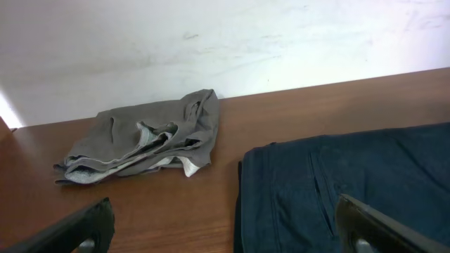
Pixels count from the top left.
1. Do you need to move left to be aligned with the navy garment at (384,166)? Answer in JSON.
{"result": false}
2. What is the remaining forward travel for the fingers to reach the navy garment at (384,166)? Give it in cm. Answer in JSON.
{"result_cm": 19.2}
